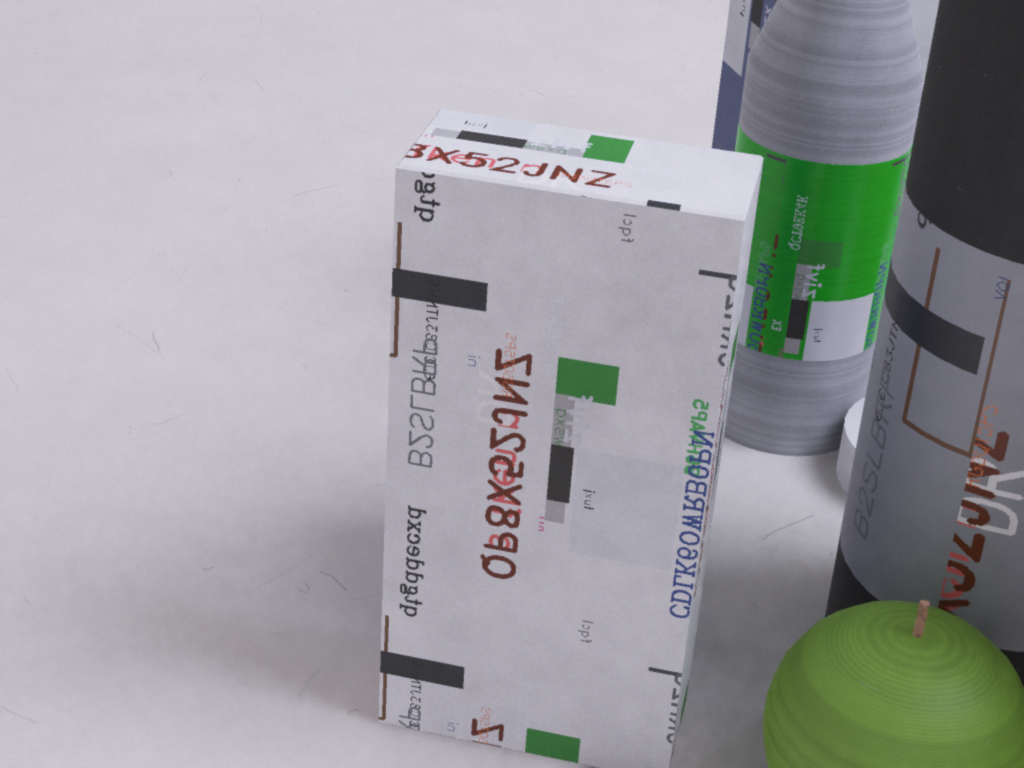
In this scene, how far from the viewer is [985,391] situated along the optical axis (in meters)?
0.46

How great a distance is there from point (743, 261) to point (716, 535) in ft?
0.62

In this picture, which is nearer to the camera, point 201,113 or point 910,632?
point 910,632

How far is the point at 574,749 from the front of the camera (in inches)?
19.72

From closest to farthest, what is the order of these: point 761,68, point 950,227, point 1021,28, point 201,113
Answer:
point 1021,28 < point 950,227 < point 761,68 < point 201,113

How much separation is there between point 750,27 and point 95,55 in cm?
43.8

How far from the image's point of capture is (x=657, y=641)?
0.48 metres

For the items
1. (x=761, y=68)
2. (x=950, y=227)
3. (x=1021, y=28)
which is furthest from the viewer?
(x=761, y=68)

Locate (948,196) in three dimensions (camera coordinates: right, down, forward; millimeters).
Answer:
(110, -47, 453)

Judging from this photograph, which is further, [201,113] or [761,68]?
[201,113]

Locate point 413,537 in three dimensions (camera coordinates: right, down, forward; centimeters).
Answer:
(-2.6, 4.1, 47.8)

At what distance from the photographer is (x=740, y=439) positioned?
2.154 feet

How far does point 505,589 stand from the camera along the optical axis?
0.48m

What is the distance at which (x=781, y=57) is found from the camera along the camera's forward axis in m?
0.59

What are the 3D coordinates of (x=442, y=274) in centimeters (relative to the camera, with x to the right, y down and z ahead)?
(-1.7, -2.7, 43.8)

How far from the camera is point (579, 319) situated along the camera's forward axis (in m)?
0.43

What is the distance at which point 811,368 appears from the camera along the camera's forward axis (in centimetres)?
63.4

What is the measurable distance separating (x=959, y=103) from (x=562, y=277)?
10.9 cm

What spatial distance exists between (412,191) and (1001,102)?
14.3cm

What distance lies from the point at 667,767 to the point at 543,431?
110mm

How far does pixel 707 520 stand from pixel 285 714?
0.14 meters

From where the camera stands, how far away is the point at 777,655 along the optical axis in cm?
55.2
